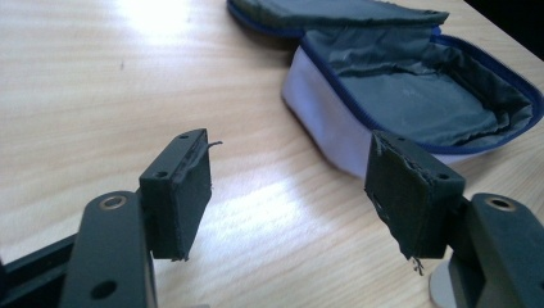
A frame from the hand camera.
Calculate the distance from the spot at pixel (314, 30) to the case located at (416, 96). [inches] 4 in
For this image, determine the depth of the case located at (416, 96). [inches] 10 in
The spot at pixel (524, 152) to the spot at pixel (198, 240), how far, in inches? 12 in
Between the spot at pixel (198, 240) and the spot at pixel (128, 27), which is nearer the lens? The spot at pixel (198, 240)
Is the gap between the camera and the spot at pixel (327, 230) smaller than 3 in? Nope
